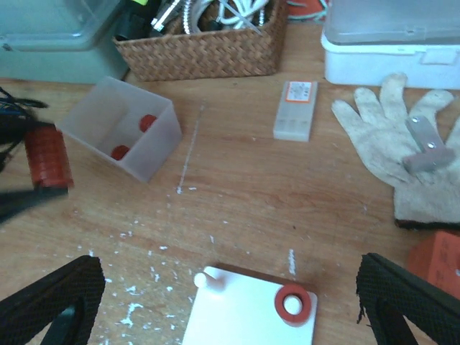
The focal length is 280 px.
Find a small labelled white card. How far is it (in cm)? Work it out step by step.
Location: (295, 111)
Edge pixels: (278, 107), (313, 113)
Size in pixels = sqrt((313 - 278)^2 + (113 - 107)^2) = 36 px
Physical size ≈ 4.9 cm
Depth = focal length * physical size / size in pixels = 280 * 4.9 / 36 = 38.1 cm
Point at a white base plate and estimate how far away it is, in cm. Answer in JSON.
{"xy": [241, 319], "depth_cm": 27.3}
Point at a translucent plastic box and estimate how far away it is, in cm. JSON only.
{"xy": [154, 147], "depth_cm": 37.8}
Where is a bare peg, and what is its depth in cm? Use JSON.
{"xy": [205, 281], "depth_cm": 24.2}
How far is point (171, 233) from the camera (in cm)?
35.3
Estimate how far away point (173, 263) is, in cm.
33.3
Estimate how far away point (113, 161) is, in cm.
33.9
